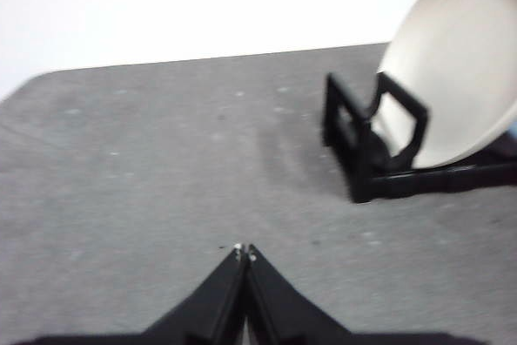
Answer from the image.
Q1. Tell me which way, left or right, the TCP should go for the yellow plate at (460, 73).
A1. Right.

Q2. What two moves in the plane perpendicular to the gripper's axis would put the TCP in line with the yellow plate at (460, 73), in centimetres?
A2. 19.8 cm to the right, then 3.4 cm up.

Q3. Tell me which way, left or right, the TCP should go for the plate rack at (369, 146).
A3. Right.

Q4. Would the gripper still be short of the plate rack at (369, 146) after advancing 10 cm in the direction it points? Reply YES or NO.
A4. YES.

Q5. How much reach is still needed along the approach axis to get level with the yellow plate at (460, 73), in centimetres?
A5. 26.0 cm.

